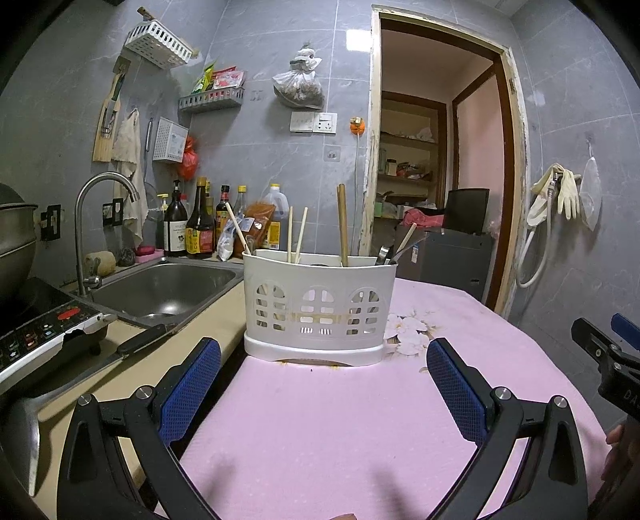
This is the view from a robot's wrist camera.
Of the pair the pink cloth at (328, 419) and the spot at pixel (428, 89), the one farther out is the spot at pixel (428, 89).
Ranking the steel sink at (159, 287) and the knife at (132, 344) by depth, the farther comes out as the steel sink.
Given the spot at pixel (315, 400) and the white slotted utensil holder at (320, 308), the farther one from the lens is the white slotted utensil holder at (320, 308).
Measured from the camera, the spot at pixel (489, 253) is 122 centimeters away.
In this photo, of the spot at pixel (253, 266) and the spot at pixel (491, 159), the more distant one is the spot at pixel (491, 159).
